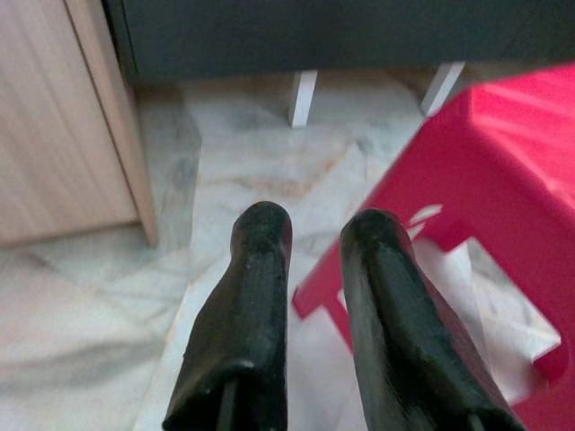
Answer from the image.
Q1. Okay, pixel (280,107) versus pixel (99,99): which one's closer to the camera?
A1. Pixel (99,99)

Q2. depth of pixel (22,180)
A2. 445 millimeters

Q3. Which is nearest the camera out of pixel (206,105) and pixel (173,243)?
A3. Pixel (173,243)

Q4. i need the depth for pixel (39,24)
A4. 318 millimeters

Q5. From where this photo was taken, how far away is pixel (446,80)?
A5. 923 millimeters

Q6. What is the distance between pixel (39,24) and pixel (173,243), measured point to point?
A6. 417 millimeters

